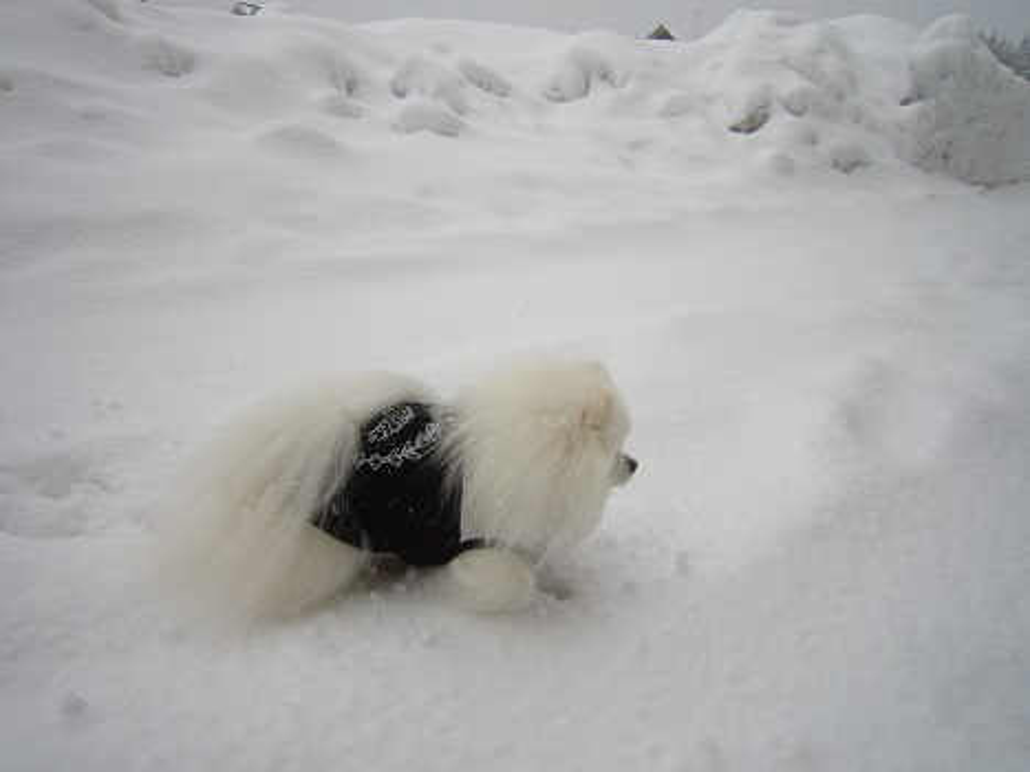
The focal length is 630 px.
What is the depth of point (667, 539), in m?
0.783
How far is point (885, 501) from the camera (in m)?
0.842
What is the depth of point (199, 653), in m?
0.574
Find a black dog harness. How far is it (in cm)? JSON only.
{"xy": [400, 490], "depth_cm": 63.2}
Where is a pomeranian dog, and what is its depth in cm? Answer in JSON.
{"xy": [398, 486], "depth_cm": 63.2}
